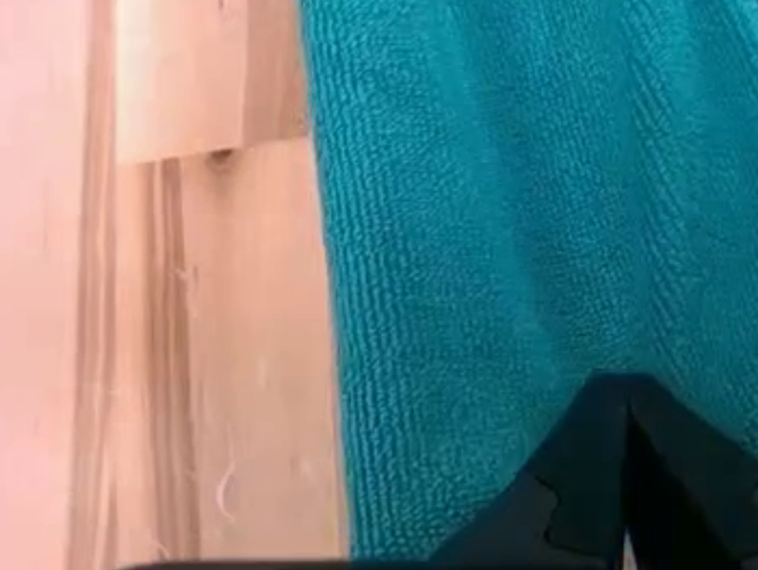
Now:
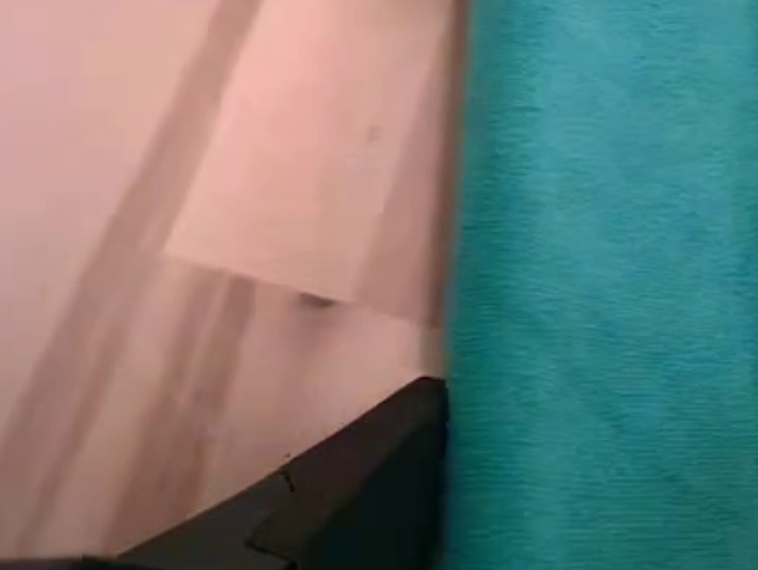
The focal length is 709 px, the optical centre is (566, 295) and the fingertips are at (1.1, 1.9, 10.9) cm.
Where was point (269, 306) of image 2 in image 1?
[190, 171]
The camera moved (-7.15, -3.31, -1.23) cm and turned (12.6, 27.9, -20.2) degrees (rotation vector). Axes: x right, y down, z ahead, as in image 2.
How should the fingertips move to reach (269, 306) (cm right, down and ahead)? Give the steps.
Match in image 1: (190, 171)
Lens distortion: small
Without the rotation = (190, 171) rotated by (-12.6, -27.9, 20.2) degrees = (-338, 49)
Disparity in x = -338 - 269 = -607 px
Pixels from centre = -338 - 566 = -904 px
Depth = (focal length × move right - pixels from centre × move ahead) / disparity = (709 × (-7.15) - (-904) × (-1.23)) / (-607) = (-5069.35 - 1111.92) / (-607) = -6181.27 / (-607) = 10.2 cm
Right of the camera = (x - centre x) × depth / focal length = (269 - 566) × 10.2 / 709 = -4.3 cm
Down from the camera = (y - centre y) × depth / focal length = (306 - 295) × 10.2 / 709 = 0.2 cm
From the fingertips = (right, down, depth) - fingertips = (-4.3, 0.2, 10.2) - (1.1, 1.9, 10.9) = (-5.4, -1.7, -0.7) cm
Would closing now pinch that exact spot? no
